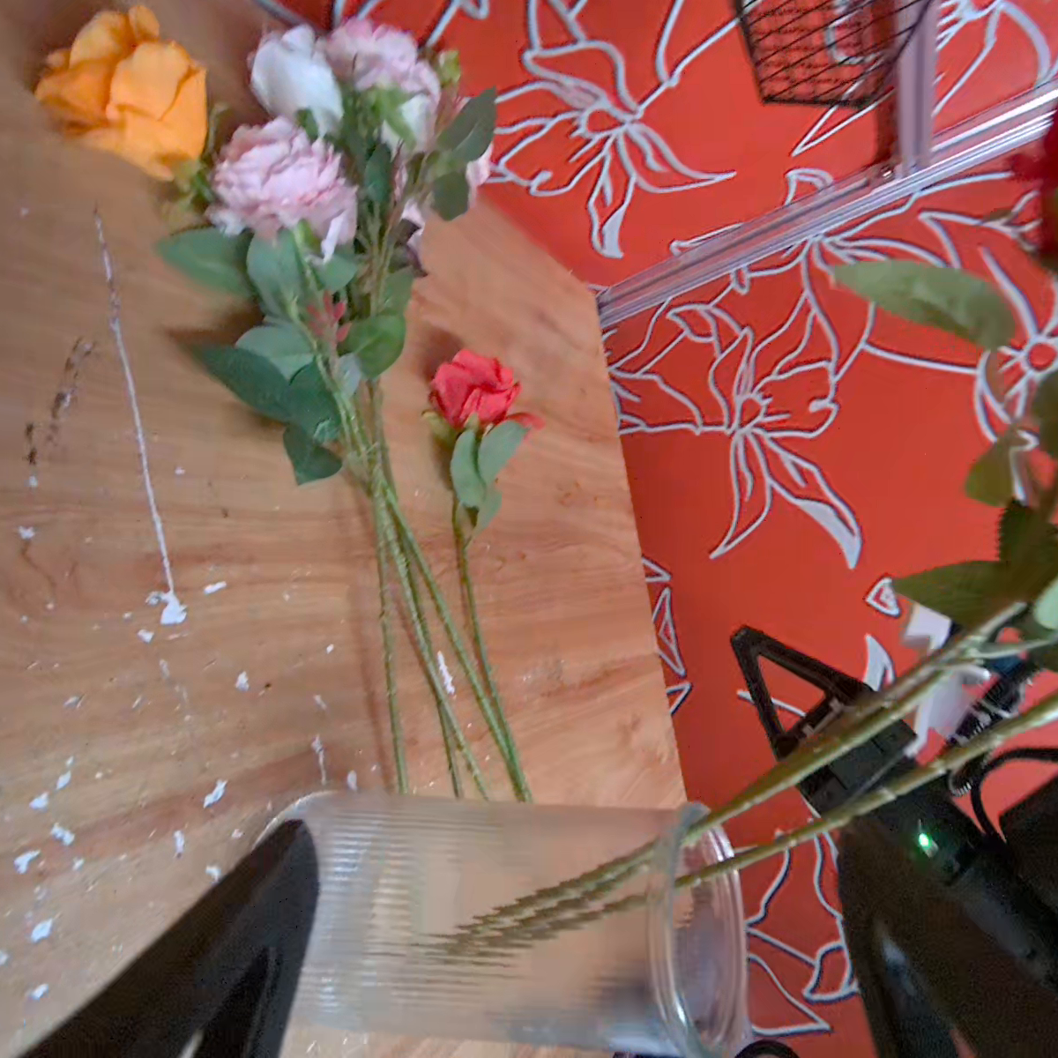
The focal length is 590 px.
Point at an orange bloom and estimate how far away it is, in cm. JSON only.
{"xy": [122, 85], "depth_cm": 24.9}
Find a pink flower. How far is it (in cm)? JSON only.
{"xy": [280, 182], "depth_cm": 28.4}
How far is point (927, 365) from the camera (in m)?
0.667
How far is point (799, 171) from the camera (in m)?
0.679
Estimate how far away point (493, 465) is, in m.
0.450
